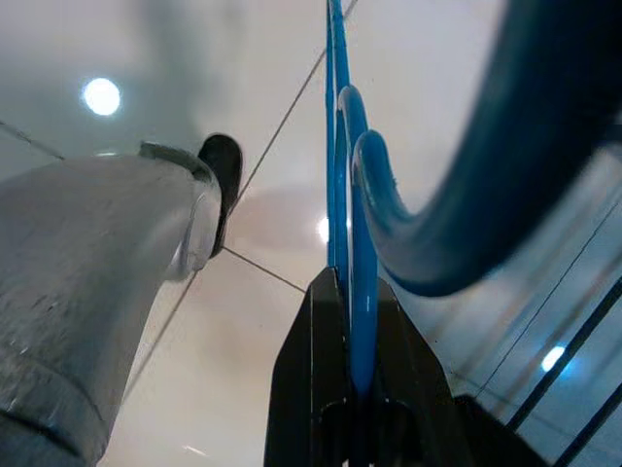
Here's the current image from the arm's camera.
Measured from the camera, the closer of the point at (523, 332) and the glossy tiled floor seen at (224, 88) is the glossy tiled floor seen at (224, 88).
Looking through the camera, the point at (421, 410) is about 61 millimetres away.
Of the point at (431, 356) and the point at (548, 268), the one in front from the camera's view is the point at (431, 356).
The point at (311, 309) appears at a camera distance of 80 millimetres.
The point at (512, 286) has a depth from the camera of 678 millimetres.
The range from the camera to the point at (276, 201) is 607 millimetres.
